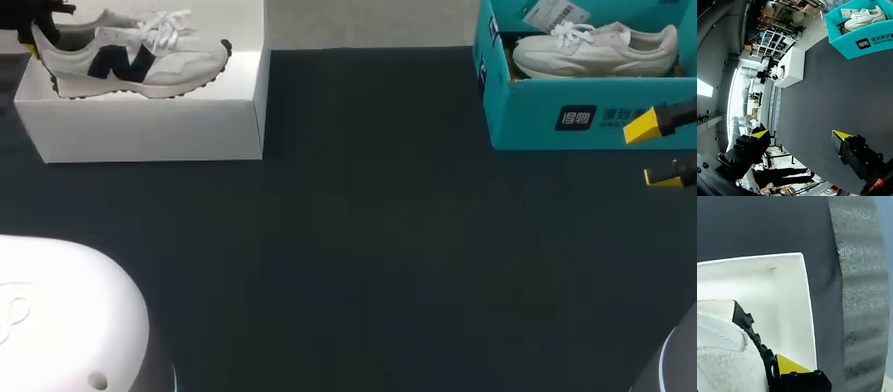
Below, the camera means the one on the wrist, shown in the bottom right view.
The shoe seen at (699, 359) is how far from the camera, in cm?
about 6.1 centimeters
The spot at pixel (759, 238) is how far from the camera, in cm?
about 26.4 centimeters
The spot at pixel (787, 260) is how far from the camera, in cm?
about 14.3 centimeters
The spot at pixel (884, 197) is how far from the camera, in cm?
about 33.9 centimeters
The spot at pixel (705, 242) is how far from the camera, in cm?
about 24.1 centimeters
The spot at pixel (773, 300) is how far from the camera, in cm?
about 26.6 centimeters
